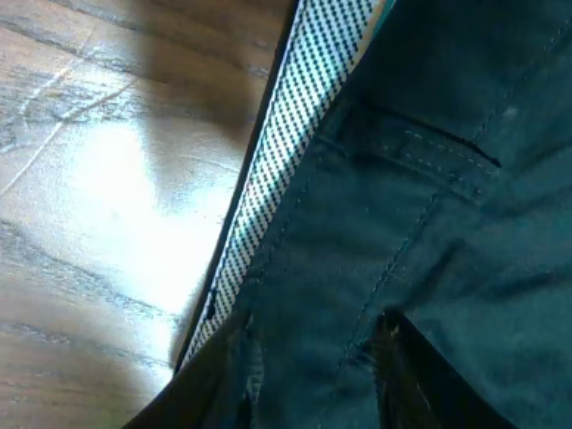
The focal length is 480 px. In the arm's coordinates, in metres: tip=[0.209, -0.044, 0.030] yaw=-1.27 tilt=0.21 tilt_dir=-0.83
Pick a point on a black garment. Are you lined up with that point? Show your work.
Black garment: at (535, 201)
Spot straight below the gripper: (286, 229)
Gap right in the image ≈ 0.074 m
Gap up in the image ≈ 0.005 m
Image right, in the arm's axes = (cos(yaw), sin(yaw)) = (cos(-1.27), sin(-1.27)) = (0.296, -0.955)
Image up, in the arm's axes = (-sin(yaw), cos(yaw)) = (0.955, 0.296)
Move = gap right × image right + gap up × image up = 0.074 × (0.296, -0.955) + 0.005 × (0.955, 0.296) = (0.027, -0.069) m
Goal = tip + move = (0.209, -0.044) + (0.027, -0.069) = (0.236, -0.113) m
Length of the move = √(0.027² + (-0.069)²) = 0.074 m
Lined up (within 0.02 m)? 0.074 ≥ 0.02, so no
